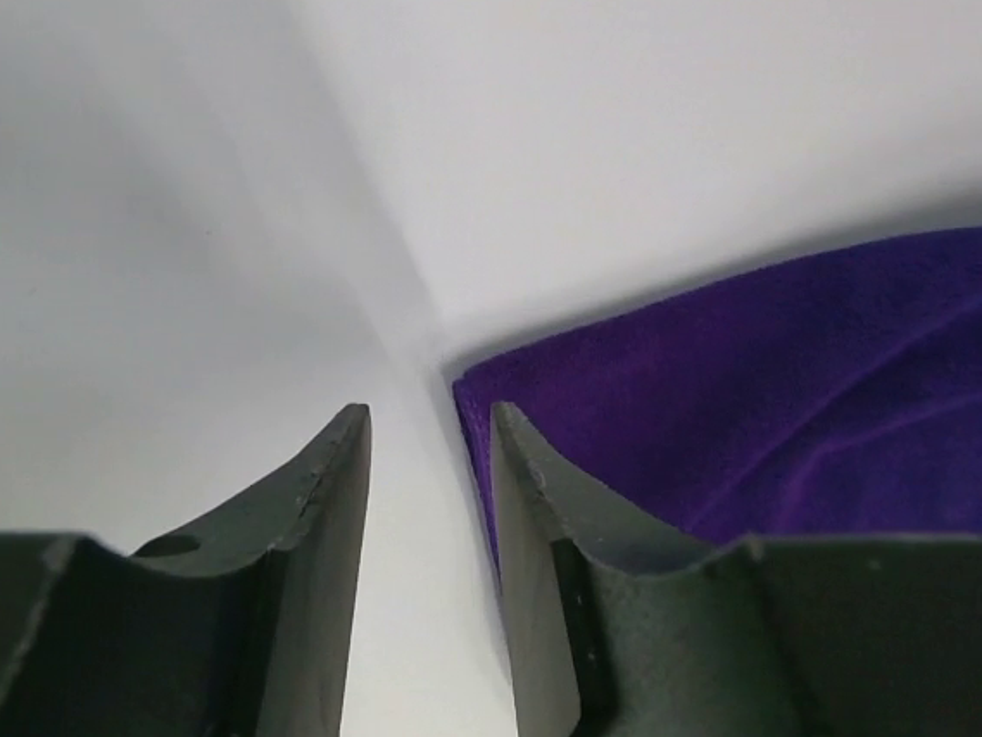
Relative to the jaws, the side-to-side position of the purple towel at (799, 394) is 11.4 cm right.
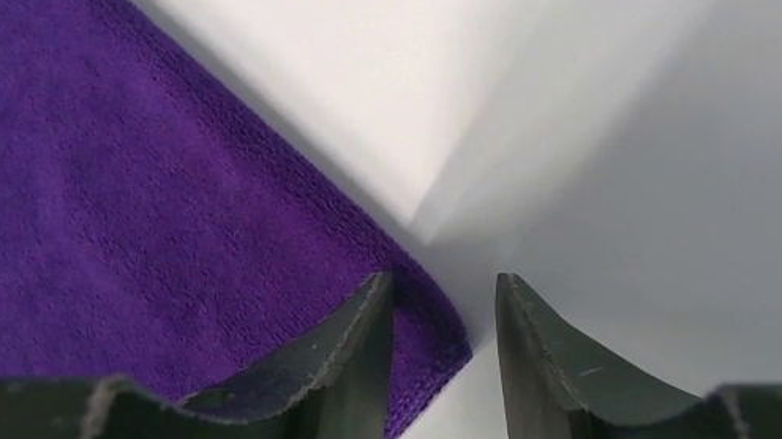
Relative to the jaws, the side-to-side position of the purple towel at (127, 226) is 9.6 cm left.
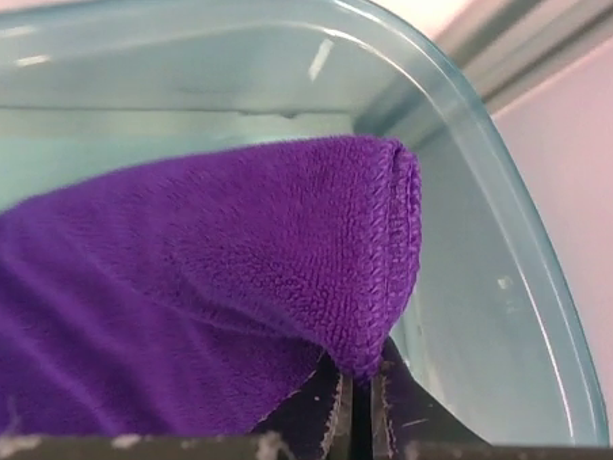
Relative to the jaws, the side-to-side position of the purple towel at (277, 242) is 2.1 cm left.
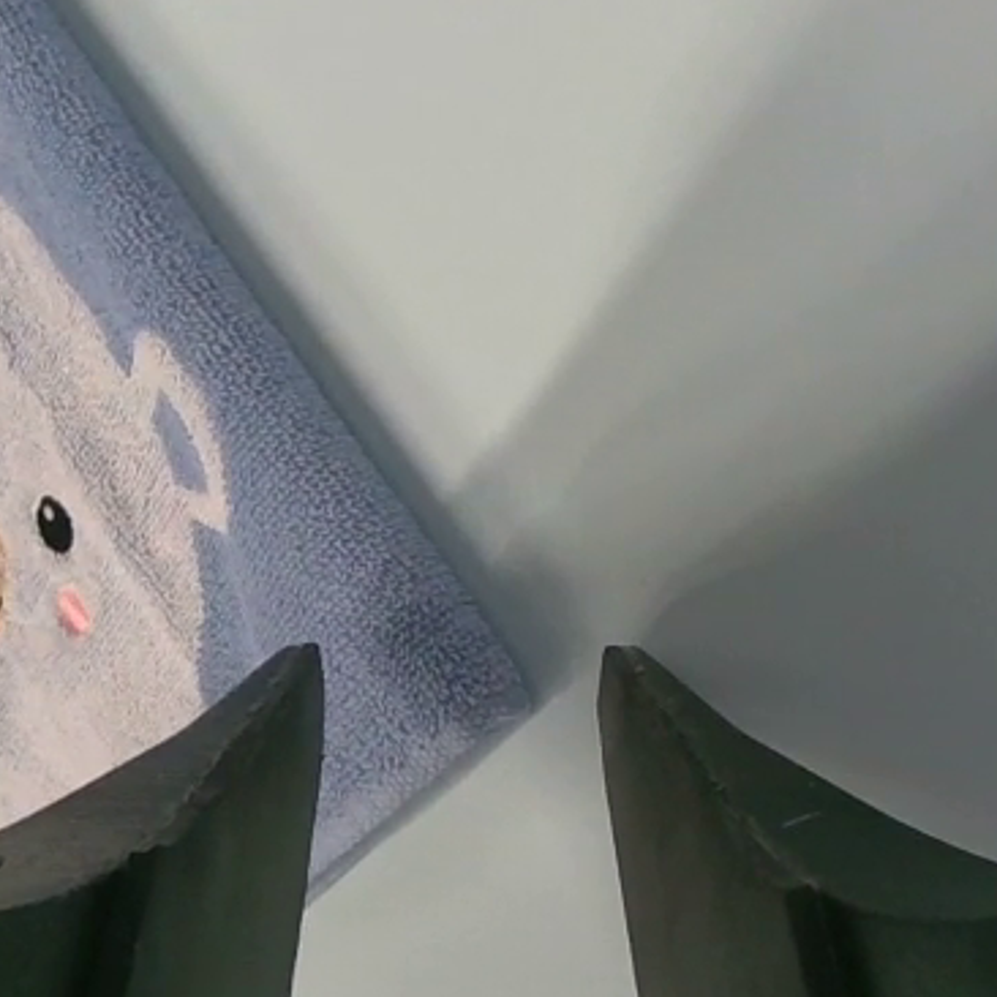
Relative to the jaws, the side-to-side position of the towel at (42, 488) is 8.8 cm left.
